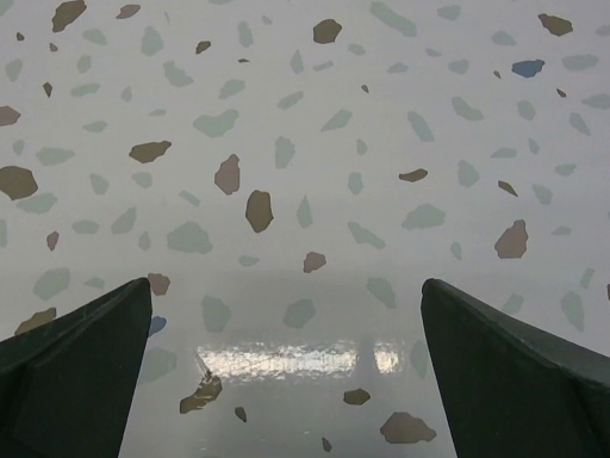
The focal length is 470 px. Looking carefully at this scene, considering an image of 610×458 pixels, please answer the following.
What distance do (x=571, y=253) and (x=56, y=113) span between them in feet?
0.83

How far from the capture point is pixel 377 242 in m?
0.21

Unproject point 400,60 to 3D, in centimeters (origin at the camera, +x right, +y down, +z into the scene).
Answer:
(5.1, -9.0, 25.1)

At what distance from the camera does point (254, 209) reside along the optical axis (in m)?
0.21

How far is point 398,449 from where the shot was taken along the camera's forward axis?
0.18 meters

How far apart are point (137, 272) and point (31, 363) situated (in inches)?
4.66

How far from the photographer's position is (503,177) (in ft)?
0.75

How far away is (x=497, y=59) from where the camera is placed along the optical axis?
0.26 meters

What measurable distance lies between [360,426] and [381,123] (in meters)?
0.14

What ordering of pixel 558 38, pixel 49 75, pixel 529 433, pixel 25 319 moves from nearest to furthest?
pixel 529 433
pixel 25 319
pixel 49 75
pixel 558 38

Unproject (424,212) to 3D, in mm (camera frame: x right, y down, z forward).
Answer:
(55, -7, 218)

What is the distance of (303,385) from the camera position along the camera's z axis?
0.18m

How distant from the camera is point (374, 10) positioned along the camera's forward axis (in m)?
0.26

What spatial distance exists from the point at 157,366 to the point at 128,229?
2.42 inches

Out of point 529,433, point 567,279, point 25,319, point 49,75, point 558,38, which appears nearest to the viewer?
point 529,433

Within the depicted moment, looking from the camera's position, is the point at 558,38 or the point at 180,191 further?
the point at 558,38

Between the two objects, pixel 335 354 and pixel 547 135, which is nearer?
pixel 335 354

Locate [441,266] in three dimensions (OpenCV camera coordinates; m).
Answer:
(0.060, 0.017, 0.208)

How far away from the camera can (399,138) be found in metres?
0.23

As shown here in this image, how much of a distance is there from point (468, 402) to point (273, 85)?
0.591ft

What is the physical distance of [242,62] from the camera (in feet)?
0.80

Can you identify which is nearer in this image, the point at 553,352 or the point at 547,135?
the point at 553,352

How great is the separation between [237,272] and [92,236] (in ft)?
0.22
